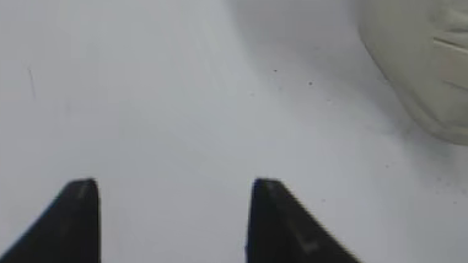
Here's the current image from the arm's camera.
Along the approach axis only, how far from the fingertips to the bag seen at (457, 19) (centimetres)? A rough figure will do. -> 24cm
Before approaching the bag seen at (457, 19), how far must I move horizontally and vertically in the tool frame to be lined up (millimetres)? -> 169mm right / 31mm down
